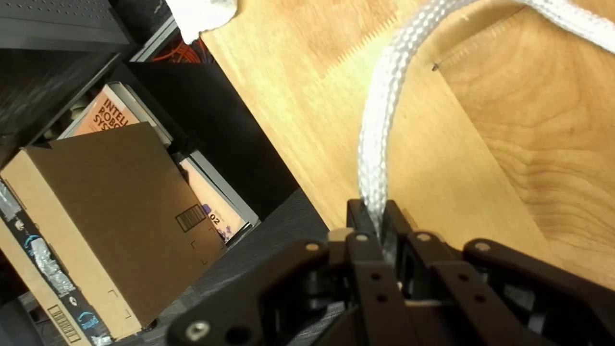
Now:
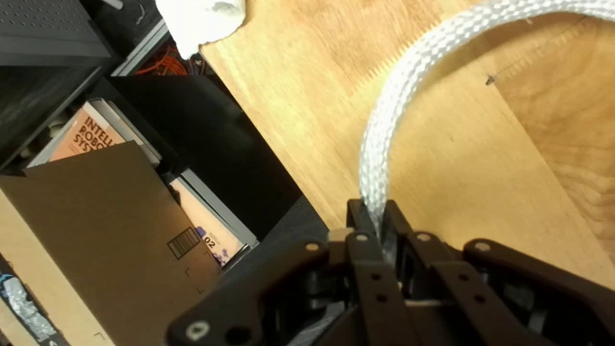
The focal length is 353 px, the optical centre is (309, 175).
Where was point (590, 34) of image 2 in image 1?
[515, 29]
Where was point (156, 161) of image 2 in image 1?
[168, 142]
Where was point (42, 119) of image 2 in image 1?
[64, 102]
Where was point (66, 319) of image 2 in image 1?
[84, 277]
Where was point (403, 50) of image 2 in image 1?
[366, 40]
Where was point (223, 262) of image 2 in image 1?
[226, 238]
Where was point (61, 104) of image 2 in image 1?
[83, 87]
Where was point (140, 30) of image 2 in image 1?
[157, 18]
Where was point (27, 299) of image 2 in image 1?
[50, 257]
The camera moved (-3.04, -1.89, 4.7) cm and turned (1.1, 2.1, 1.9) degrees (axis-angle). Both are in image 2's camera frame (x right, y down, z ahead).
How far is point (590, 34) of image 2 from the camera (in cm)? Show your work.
Same point in image 1: (515, 29)
Lens distortion: small
With the camera's turn undone = (515, 29) rotated by (-1.1, -2.1, -1.9) degrees = (492, 33)
Shift in x = 492 - 590 = -98 px
Pixels from centre = 492 - 309 = 183 px
Depth = (focal length · move right - pixels from centre · move ahead) / shift = (353 · (-3.04) - 183 · 4.7) / (-98) = (-1073.12 - 860.1) / (-98) = -1933.22 / (-98) = 19.7 cm
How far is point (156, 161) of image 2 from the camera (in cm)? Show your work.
Same point in image 1: (168, 142)
Lens distortion: small
With the camera's turn undone = (168, 142) rotated by (-1.1, -2.1, -1.9) degrees = (152, 153)
Shift in y = 153 - 161 = -8 px, too small to triangulate
Depth by eye ≈ 73.3 cm
